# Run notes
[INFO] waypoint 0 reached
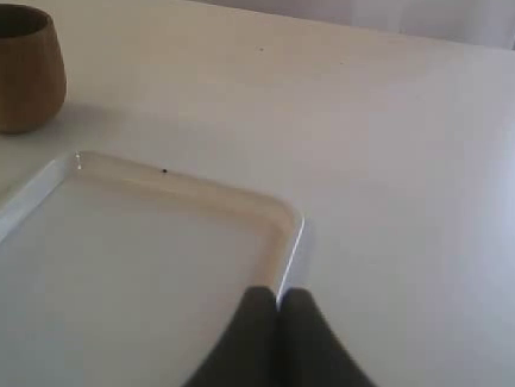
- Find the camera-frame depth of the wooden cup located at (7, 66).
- 406 millimetres.
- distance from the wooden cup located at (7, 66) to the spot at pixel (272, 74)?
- 255 millimetres.
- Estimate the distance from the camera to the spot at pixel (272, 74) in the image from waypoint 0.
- 578 millimetres.
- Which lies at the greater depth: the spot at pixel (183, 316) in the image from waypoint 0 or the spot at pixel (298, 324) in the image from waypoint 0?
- The spot at pixel (183, 316) in the image from waypoint 0.
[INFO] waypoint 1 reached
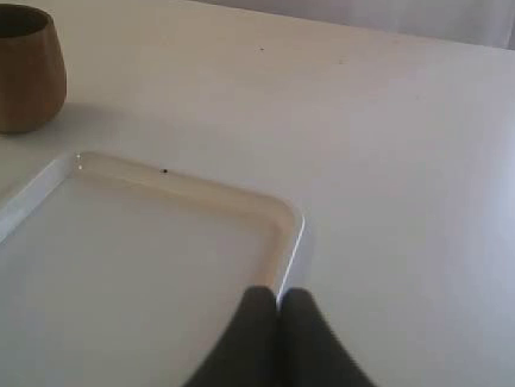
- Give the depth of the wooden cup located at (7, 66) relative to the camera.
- 406 millimetres.
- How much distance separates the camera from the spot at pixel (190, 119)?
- 492 millimetres.
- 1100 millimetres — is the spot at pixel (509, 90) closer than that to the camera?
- Yep.
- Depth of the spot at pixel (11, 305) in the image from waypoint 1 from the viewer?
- 316 millimetres.
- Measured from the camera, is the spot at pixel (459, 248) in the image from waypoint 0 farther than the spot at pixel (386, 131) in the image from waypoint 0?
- Nope.
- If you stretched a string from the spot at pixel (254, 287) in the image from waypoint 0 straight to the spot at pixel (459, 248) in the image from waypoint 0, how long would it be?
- 145 millimetres.
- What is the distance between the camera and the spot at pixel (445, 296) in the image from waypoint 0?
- 348 millimetres.
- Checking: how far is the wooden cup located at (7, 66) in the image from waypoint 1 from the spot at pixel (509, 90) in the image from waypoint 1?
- 471 millimetres.
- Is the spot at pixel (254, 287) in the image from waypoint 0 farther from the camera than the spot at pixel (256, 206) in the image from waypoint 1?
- Nope.
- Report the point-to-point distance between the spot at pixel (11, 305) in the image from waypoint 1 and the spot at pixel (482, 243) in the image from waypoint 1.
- 292 millimetres.
